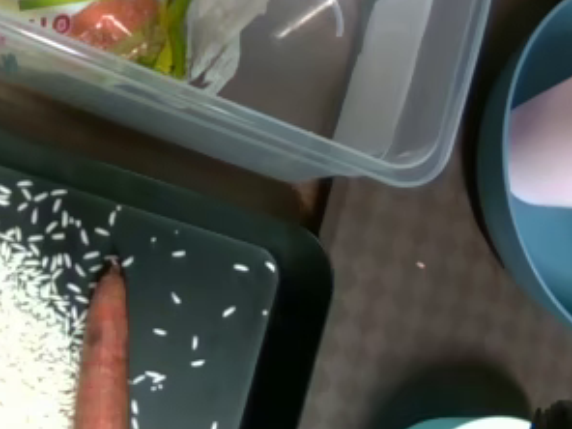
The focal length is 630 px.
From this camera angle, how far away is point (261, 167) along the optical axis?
28.8 centimetres

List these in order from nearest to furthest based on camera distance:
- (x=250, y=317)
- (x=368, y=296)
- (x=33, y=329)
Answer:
(x=33, y=329), (x=250, y=317), (x=368, y=296)

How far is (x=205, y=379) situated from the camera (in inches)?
11.42

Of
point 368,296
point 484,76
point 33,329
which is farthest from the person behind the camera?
point 484,76

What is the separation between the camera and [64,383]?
26.5cm

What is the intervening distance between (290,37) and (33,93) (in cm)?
12.8

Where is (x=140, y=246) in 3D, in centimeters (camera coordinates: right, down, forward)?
(-6.7, 1.5, 28.2)

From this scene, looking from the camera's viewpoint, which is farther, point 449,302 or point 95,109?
point 449,302

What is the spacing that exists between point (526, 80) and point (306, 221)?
0.487ft

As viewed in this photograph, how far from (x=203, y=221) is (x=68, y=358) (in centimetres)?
8.5

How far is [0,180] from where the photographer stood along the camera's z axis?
0.858 ft

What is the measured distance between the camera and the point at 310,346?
28.0 cm

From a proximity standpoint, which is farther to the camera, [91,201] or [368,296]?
[368,296]

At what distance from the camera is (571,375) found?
14.58 inches

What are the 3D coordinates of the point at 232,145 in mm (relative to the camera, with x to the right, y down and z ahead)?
(-22, -28, 256)

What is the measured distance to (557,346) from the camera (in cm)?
36.8

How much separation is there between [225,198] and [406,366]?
12.9cm

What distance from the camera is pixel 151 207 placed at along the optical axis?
0.283 m

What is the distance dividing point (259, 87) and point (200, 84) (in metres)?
0.055

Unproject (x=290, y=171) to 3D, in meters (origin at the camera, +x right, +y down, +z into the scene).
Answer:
(0.002, -0.019, 0.279)

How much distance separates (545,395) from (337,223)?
0.528 feet

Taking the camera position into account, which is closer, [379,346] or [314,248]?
[314,248]

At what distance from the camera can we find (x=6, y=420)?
0.255 metres
